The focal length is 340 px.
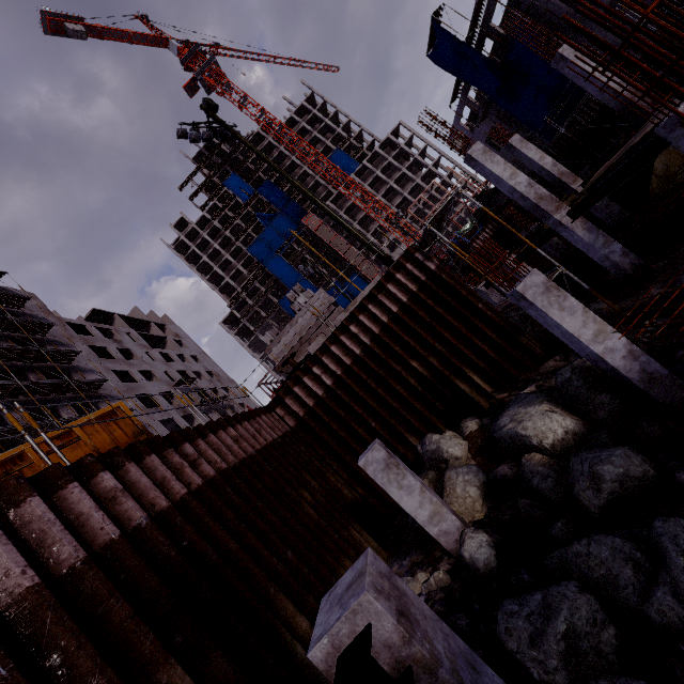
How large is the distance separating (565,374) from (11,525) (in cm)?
1030

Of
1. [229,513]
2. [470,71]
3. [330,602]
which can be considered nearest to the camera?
[330,602]

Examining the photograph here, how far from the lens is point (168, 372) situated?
155ft

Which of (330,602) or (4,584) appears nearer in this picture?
(330,602)

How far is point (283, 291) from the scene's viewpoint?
79.6 meters

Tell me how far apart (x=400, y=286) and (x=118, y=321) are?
169ft

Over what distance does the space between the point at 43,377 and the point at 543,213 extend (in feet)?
121

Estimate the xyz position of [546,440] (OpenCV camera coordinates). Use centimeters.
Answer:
(447, 216, 747)

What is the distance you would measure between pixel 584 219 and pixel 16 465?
1677cm

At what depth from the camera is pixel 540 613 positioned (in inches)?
175

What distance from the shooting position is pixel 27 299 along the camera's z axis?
3397 cm

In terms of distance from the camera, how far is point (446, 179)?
241 ft

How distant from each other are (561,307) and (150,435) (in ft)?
30.5

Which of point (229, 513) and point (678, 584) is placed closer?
point (678, 584)

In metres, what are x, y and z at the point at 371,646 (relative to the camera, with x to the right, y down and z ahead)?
(0.18, 1.89, 2.13)

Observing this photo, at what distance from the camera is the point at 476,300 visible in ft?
39.0

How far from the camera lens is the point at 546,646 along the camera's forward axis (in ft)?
13.5

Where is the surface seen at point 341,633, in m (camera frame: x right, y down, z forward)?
(0.00, 1.98, 2.33)

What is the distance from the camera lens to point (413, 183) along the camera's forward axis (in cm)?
7831

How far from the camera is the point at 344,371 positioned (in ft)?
40.3

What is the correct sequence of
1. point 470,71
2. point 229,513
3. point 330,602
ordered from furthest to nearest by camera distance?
point 470,71, point 229,513, point 330,602

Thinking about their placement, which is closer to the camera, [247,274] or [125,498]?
[125,498]

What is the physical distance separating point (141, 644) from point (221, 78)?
3684 inches
